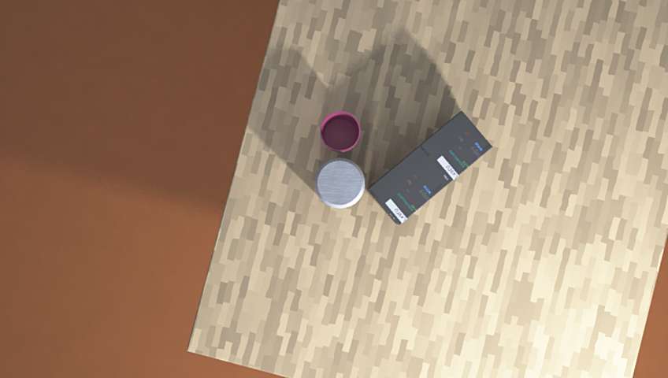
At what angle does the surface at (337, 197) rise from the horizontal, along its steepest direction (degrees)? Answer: 0°
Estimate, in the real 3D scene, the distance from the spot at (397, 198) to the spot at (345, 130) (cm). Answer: 14 cm
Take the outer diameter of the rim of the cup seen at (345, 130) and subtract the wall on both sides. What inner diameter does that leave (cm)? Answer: 5 cm
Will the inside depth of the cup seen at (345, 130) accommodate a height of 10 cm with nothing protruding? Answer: no
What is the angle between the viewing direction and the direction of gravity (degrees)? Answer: 2°
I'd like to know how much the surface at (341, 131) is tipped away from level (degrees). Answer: 0°
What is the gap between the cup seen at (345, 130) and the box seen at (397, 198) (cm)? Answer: 6 cm
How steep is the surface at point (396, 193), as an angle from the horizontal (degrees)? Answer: 0°
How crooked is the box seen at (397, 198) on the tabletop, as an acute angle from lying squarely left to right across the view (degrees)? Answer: 40°
